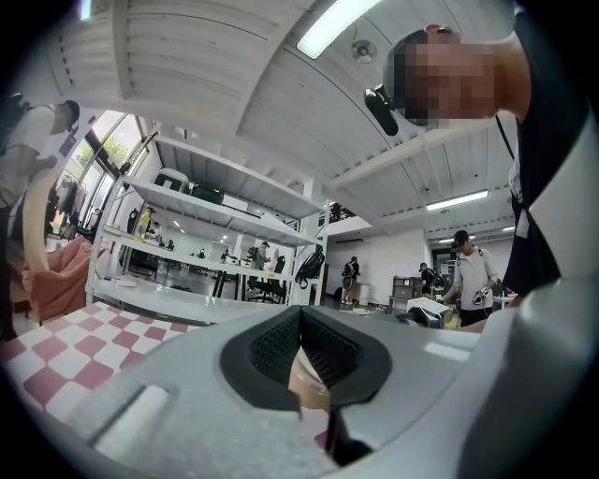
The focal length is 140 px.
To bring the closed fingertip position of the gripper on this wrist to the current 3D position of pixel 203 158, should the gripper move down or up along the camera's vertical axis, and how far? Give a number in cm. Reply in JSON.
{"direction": "up", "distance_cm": 77.8}

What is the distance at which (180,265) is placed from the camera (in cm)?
468.3

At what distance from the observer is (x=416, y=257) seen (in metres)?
3.745

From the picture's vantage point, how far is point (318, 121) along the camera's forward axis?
1.548 metres

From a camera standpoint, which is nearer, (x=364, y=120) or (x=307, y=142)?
(x=364, y=120)

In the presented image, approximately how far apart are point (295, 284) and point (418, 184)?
3001 mm

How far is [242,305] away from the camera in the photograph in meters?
1.358

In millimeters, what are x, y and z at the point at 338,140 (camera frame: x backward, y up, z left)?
(-1813, 1458, -591)

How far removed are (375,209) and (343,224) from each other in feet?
5.570

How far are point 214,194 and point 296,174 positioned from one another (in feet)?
5.135

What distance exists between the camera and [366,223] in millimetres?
4361

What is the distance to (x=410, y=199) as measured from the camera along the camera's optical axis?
272.0 centimetres

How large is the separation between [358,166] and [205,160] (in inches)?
88.82

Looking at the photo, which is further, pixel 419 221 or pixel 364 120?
pixel 419 221

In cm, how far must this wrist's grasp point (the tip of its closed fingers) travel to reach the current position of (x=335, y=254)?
620.0

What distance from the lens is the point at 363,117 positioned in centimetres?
135.8

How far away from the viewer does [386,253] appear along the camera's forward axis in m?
4.503

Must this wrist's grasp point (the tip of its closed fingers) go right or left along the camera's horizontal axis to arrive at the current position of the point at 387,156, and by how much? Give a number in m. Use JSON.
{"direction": "right", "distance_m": 1.313}

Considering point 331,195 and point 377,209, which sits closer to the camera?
point 331,195

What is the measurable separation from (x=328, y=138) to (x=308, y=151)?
1.311 ft

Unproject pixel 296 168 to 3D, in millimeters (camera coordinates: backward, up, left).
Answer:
(-2233, 1177, 40)

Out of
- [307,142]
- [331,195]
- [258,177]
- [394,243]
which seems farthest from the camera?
[394,243]

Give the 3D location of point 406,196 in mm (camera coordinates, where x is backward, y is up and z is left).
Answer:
(-2663, 942, -2439)

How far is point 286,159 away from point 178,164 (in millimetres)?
1588

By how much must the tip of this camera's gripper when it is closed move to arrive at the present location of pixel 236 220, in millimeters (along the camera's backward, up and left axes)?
(-1120, 221, 581)

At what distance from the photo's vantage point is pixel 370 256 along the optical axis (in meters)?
4.919

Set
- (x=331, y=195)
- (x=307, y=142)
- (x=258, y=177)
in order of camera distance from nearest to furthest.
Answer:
(x=258, y=177)
(x=307, y=142)
(x=331, y=195)
